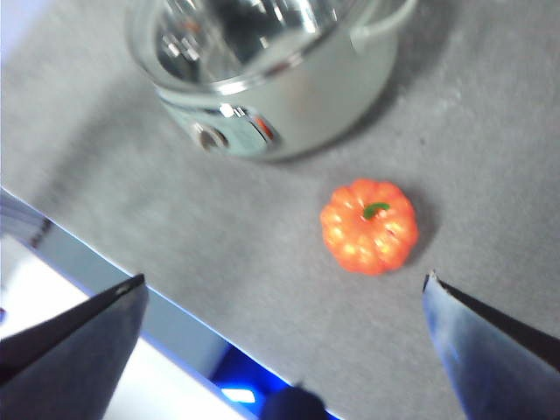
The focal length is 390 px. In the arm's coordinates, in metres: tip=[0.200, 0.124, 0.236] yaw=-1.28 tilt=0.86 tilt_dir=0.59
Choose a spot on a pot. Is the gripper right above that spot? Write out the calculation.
Pot: at (290, 96)
Going straight down, the gripper lands at: (371, 350)
Offset right in the image ≈ -0.037 m
Offset up in the image ≈ 0.186 m
Image right, in the arm's axes = (cos(yaw), sin(yaw)) = (cos(-1.28), sin(-1.28)) = (0.287, -0.958)
Image up, in the arm's axes = (-sin(yaw), cos(yaw)) = (0.958, 0.287)
Move = offset right × image right + offset up × image up = -0.037 × (0.287, -0.958) + 0.186 × (0.958, 0.287) = (0.168, 0.089) m
Goal = tip + move = (0.200, 0.124) + (0.168, 0.089) = (0.368, 0.213) m
Length of the move = √(0.168² + 0.089²) = 0.190 m
Lined up (within 0.02 m)? 0.190 ≥ 0.02, so no
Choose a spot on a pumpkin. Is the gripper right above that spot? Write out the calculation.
Pumpkin: at (369, 227)
Going straight down, the gripper lands at: (371, 350)
Offset right in the image ≈ 0.012 m
Offset up in the image ≈ 0.087 m
Image right, in the arm's axes = (cos(yaw), sin(yaw)) = (cos(-1.28), sin(-1.28)) = (0.287, -0.958)
Image up, in the arm's axes = (-sin(yaw), cos(yaw)) = (0.958, 0.287)
Move = offset right × image right + offset up × image up = 0.012 × (0.287, -0.958) + 0.087 × (0.958, 0.287) = (0.087, 0.013) m
Goal = tip + move = (0.200, 0.124) + (0.087, 0.013) = (0.287, 0.137) m
Length of the move = √(0.087² + 0.013²) = 0.088 m
Lined up (within 0.02 m)? 0.088 ≥ 0.02, so no
